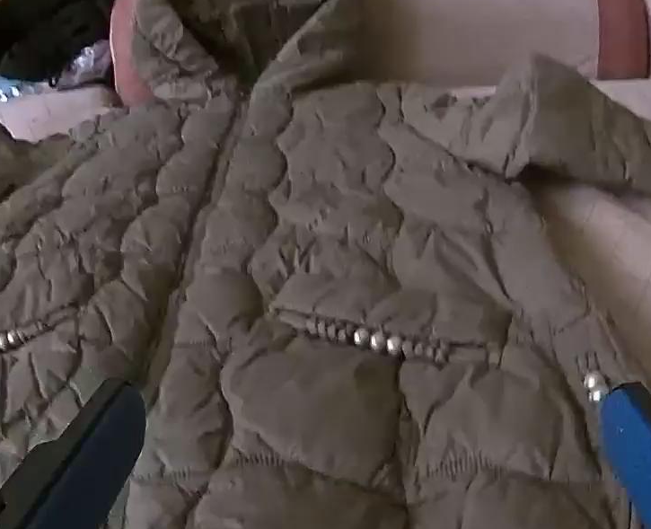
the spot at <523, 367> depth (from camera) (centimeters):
27.9
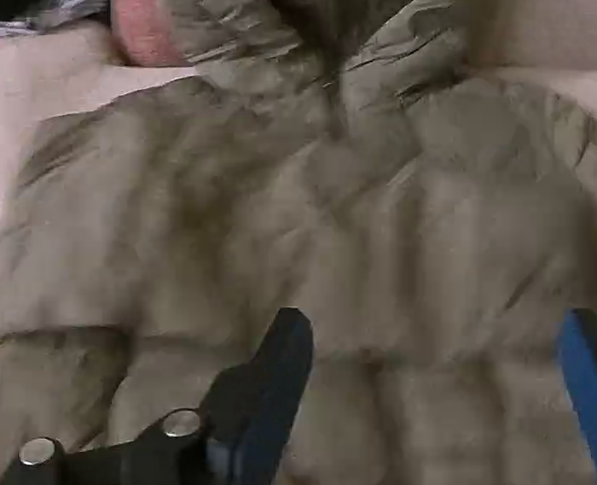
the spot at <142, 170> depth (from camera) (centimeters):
31.7
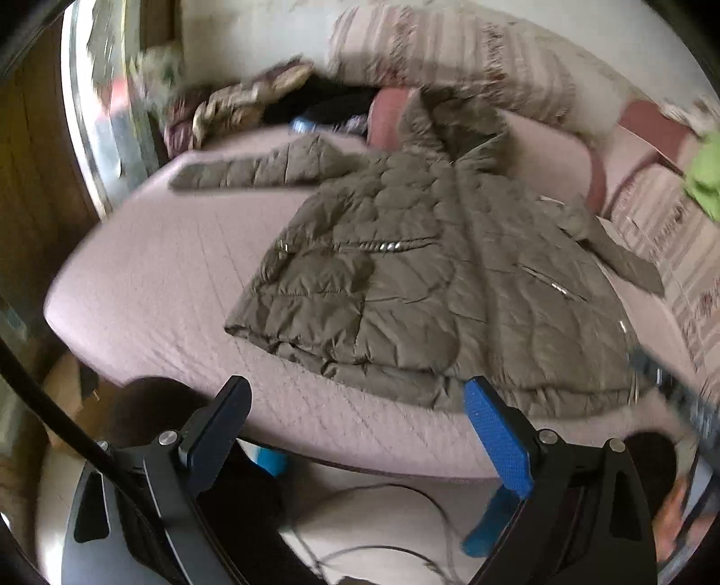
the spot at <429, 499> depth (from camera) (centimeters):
51.2
